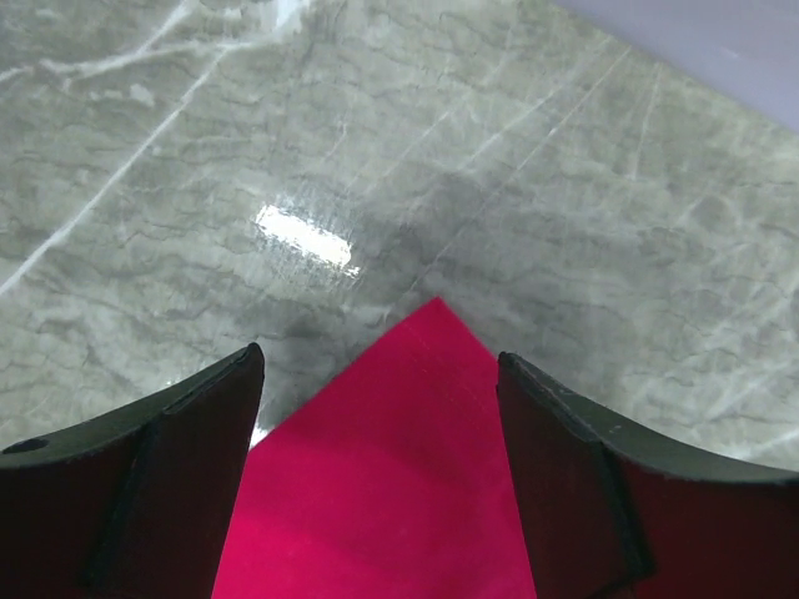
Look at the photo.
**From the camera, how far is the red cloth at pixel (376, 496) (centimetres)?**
17.8

